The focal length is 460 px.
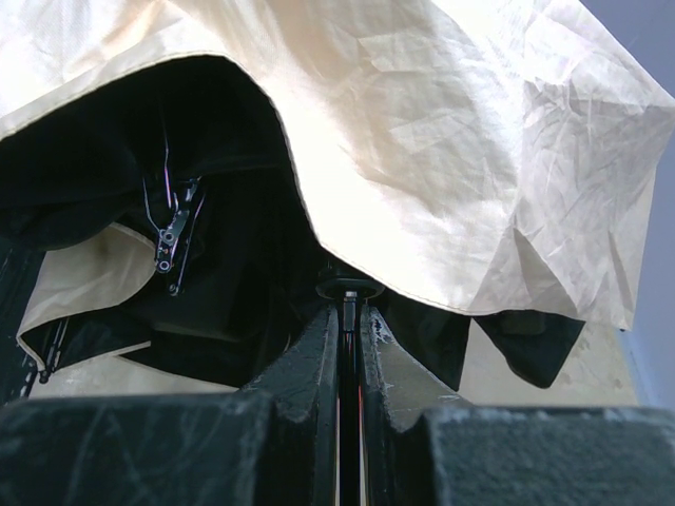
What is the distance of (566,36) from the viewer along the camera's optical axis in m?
0.158

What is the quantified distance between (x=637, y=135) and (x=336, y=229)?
0.136 metres

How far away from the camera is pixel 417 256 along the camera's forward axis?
134 millimetres

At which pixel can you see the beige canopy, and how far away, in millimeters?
(449, 147), 133 millimeters

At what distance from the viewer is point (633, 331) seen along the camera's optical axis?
24.85 inches

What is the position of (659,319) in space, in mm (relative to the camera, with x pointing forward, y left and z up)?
(593, -435, -90)

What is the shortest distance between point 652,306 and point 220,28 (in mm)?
686

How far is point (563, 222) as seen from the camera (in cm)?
16.1

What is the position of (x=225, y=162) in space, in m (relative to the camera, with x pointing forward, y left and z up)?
(0.127, 0.031, 0.025)

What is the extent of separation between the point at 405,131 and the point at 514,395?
1.640 feet

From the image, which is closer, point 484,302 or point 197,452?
point 197,452

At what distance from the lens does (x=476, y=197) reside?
13.5 centimetres

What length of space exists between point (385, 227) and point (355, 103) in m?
0.036

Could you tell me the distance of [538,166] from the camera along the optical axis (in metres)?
0.146

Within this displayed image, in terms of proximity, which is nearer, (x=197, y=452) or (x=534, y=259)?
(x=197, y=452)

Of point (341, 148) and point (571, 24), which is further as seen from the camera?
point (571, 24)

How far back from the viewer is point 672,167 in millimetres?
605

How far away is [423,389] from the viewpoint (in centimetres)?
8.0
